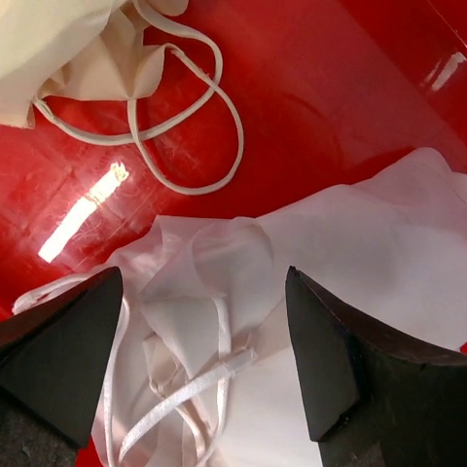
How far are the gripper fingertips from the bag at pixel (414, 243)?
approx. 0.084 m

